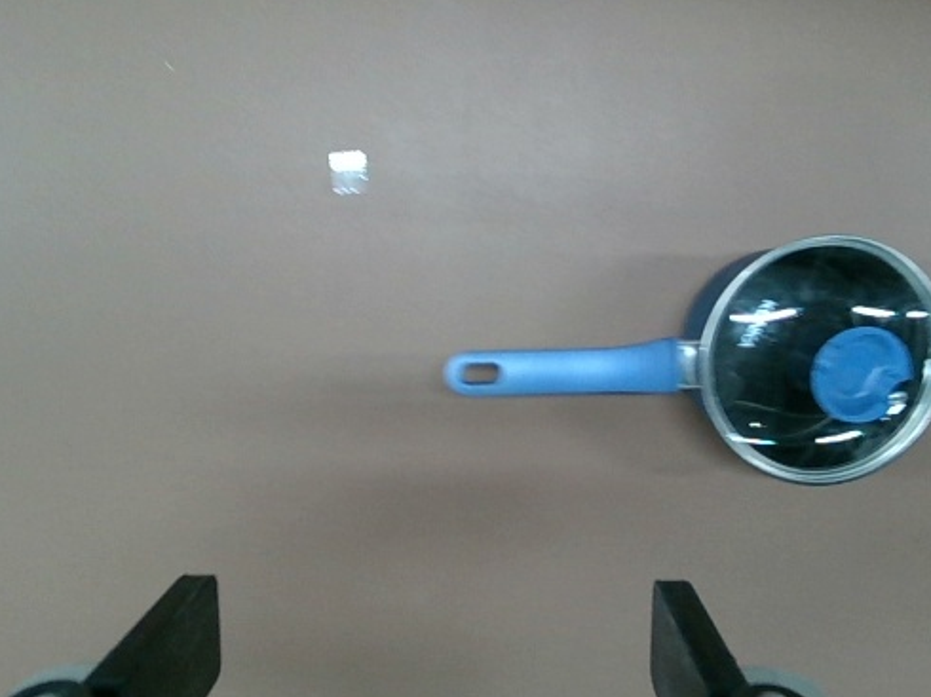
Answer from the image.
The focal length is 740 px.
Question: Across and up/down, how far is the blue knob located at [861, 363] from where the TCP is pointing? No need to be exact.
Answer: 244 millimetres to the right / 7 millimetres up

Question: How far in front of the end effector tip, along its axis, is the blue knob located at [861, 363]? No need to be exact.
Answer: 293 millimetres

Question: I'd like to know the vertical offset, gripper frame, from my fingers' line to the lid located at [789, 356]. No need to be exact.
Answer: 4 millimetres up

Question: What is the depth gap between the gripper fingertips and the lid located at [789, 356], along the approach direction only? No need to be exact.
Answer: 349 millimetres

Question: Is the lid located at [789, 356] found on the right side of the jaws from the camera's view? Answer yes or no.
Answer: yes

